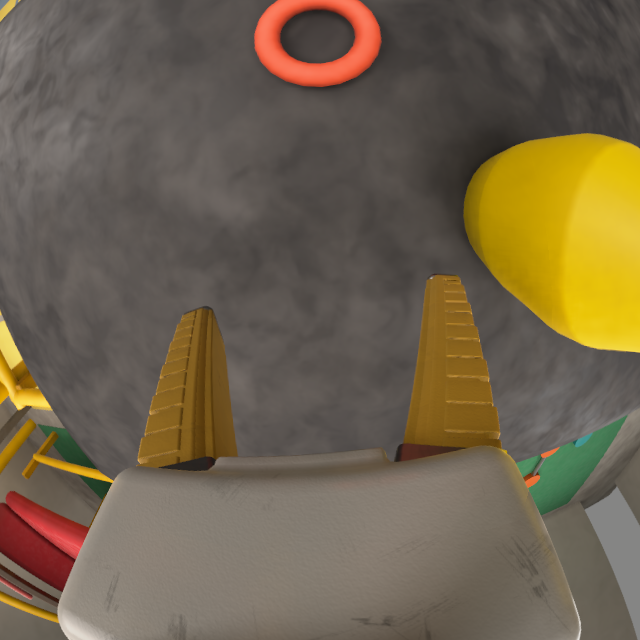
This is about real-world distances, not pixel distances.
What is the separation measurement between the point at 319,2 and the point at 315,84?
62mm

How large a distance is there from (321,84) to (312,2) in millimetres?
63

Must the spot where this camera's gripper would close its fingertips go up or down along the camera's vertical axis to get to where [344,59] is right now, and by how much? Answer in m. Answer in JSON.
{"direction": "up", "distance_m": 0.145}

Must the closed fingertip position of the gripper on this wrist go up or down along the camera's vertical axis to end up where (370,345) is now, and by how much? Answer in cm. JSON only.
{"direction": "down", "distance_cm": 2.4}

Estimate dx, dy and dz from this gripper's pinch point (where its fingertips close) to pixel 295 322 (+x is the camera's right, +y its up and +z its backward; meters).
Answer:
(-0.018, -0.007, -0.047)

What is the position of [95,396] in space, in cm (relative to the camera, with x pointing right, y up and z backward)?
(-25.6, -8.7, -26.2)

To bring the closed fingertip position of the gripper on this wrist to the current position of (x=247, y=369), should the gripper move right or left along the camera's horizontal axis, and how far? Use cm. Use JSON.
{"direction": "left", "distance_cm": 5.9}

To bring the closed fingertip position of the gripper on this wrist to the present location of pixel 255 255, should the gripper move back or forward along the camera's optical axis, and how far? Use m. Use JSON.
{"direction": "forward", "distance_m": 0.025}

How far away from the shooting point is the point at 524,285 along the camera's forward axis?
0.12m

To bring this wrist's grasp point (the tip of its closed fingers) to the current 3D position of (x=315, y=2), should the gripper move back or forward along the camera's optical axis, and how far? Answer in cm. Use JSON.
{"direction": "back", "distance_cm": 6.4}

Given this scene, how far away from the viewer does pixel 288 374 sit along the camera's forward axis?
0.24 m

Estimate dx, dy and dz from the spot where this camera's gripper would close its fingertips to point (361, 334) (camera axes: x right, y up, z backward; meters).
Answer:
(0.031, -0.016, -0.050)

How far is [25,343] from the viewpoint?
0.23 meters

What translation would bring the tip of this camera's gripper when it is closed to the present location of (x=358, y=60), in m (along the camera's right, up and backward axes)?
(0.022, 0.144, 0.046)

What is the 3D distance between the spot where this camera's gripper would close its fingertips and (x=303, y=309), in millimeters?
44

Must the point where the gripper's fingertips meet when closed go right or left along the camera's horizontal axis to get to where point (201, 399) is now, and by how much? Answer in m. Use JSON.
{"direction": "left", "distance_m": 0.039}

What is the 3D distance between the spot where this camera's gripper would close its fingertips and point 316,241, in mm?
50

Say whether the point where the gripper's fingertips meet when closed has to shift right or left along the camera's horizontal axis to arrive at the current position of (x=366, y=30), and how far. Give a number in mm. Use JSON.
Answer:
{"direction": "right", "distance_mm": 27}

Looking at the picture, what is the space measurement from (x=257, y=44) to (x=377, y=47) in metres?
0.07

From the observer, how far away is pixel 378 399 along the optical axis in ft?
0.81
